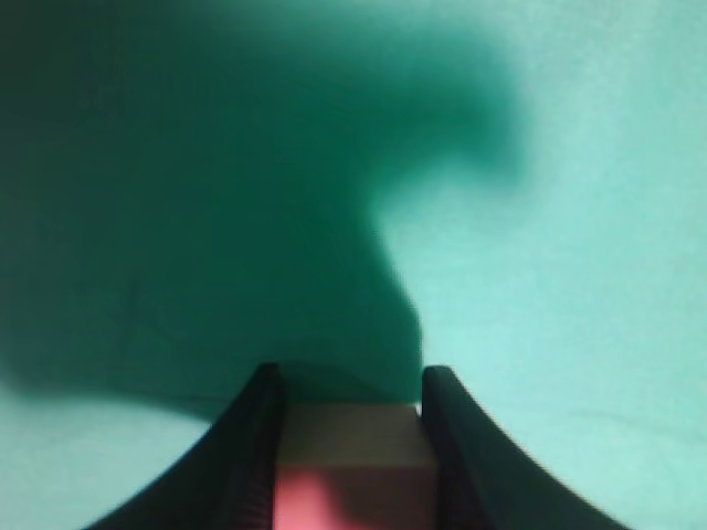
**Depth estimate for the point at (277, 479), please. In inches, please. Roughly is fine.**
4 in.

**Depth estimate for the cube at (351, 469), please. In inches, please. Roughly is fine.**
4 in.

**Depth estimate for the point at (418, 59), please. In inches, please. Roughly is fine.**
5 in.

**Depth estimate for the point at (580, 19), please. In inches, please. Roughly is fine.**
5 in.

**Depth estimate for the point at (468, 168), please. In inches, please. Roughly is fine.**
5 in.

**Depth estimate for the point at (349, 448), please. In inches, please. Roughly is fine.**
4 in.

